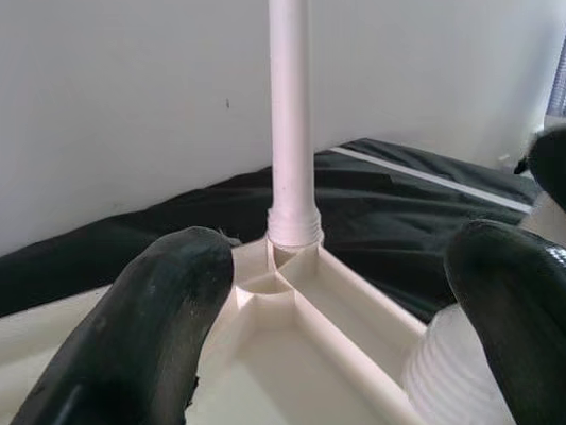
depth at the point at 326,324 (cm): 34
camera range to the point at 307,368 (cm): 32
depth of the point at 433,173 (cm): 75
